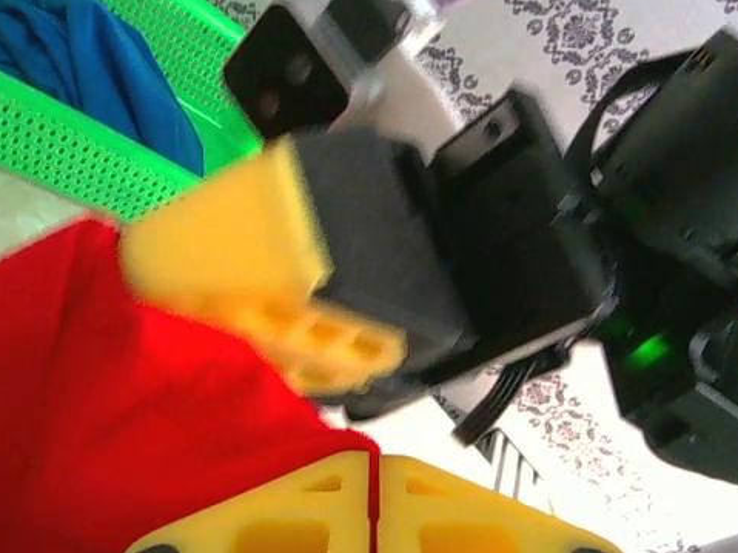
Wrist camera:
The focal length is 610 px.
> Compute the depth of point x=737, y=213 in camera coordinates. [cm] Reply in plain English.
The z-distance from the camera to point x=737, y=213 is 18.3 cm.
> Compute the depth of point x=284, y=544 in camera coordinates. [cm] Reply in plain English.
The z-distance from the camera to point x=284, y=544 is 7.3 cm.
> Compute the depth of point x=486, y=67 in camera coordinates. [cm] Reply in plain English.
The z-distance from the camera to point x=486, y=67 is 59.3 cm.
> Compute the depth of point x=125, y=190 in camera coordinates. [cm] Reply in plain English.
The z-distance from the camera to point x=125, y=190 is 43.3 cm.
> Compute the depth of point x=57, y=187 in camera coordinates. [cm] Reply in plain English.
The z-distance from the camera to point x=57, y=187 is 43.3 cm.
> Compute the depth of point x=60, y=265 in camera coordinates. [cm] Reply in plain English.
The z-distance from the camera to point x=60, y=265 is 10.8 cm.
